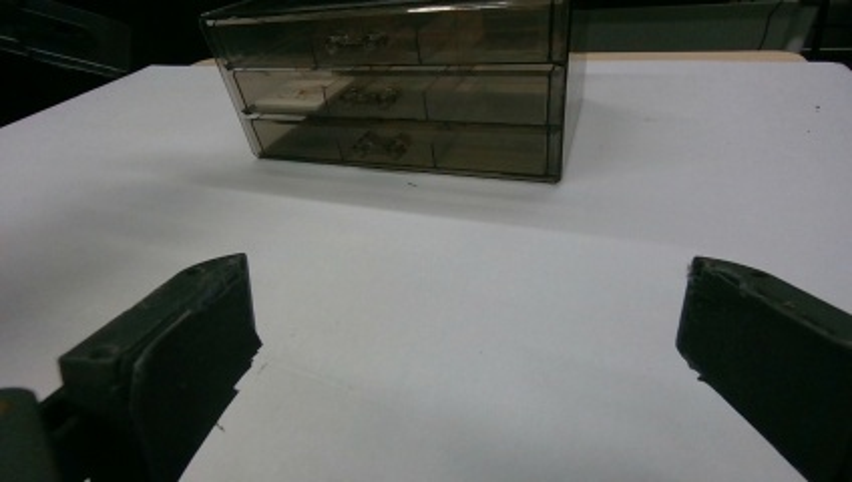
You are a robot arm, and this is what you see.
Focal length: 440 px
(1) For my lab report, what is the width of the slightly pulled-out drawer located at column 483, row 149? Write numbers in words.
Solution: three centimetres
